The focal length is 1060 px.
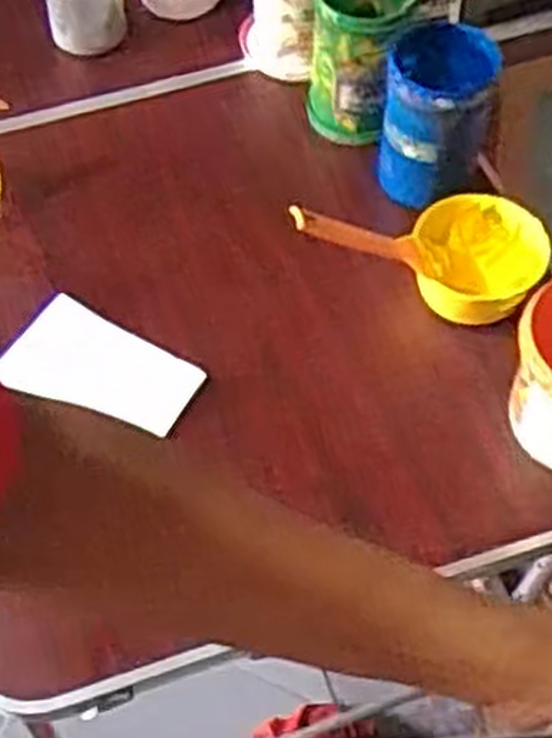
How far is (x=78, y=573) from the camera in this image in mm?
441

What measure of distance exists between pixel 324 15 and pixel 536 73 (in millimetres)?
389

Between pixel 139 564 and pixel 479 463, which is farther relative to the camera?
pixel 479 463

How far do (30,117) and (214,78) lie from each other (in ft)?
0.651

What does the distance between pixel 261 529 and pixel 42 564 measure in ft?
0.301

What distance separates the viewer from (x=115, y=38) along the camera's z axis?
1.145 meters

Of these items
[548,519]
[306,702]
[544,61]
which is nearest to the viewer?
[548,519]

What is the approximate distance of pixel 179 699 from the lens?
1.384 meters

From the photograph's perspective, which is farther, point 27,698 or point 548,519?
point 548,519

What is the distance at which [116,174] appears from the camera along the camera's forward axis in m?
1.020

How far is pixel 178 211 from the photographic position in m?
1.022

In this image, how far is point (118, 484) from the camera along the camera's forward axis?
42.5 cm

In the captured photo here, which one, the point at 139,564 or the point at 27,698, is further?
the point at 27,698

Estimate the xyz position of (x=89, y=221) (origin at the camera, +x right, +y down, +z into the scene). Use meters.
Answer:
(-0.184, -0.146, 1.036)

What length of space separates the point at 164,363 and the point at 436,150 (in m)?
0.311

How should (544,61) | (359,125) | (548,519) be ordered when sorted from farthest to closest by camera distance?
(544,61), (359,125), (548,519)

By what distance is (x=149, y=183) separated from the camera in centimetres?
101.7

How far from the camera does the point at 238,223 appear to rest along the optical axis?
1015 millimetres

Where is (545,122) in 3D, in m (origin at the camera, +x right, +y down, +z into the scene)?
(0.329, -0.302, 1.322)

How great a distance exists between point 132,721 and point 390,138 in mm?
827

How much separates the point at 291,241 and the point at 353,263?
6.3cm

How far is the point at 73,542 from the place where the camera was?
1.425 ft

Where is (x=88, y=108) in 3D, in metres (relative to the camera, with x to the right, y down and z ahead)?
(-0.199, -0.276, 1.107)
